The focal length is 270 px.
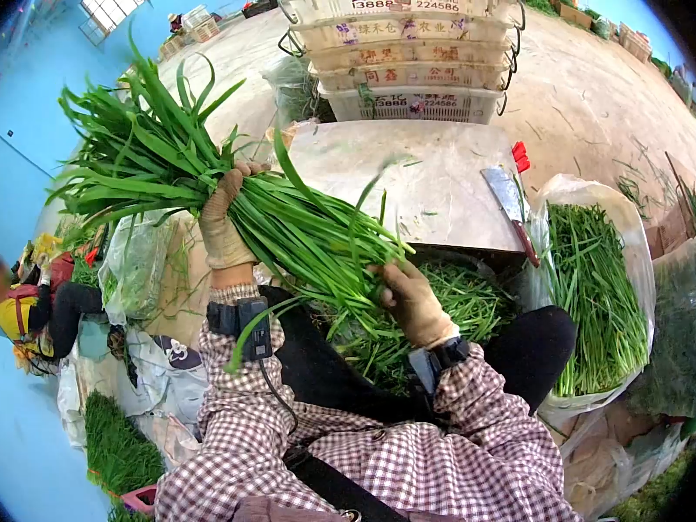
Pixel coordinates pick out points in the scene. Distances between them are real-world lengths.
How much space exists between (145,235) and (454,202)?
48.10 inches

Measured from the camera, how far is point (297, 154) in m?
0.766

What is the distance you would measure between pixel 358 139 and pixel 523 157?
0.495m

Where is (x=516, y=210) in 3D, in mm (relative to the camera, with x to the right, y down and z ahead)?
(413, -124, 554)

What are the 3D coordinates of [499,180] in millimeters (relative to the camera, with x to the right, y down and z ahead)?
(400, -213, 600)

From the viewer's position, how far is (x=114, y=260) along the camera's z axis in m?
0.766

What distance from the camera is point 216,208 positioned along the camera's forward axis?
236mm

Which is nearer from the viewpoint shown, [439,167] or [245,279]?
[245,279]

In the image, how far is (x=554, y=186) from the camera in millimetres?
518

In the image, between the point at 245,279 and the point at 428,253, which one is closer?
the point at 245,279

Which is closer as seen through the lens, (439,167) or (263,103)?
(439,167)

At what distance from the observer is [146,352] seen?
39.62 inches

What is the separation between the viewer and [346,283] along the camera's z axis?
347 millimetres

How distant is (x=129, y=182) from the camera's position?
7.25 inches

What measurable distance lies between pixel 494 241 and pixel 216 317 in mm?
570

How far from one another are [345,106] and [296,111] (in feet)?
1.324

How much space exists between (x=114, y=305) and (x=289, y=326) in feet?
2.888

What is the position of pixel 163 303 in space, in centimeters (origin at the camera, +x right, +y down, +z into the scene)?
(-89.9, 20.3, 107.4)

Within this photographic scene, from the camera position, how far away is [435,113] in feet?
2.768

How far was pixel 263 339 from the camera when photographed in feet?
0.881

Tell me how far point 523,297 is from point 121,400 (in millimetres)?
1889

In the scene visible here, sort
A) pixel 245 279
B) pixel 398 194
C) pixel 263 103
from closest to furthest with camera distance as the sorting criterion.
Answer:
pixel 245 279 → pixel 398 194 → pixel 263 103

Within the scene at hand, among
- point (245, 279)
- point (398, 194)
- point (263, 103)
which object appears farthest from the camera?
point (263, 103)
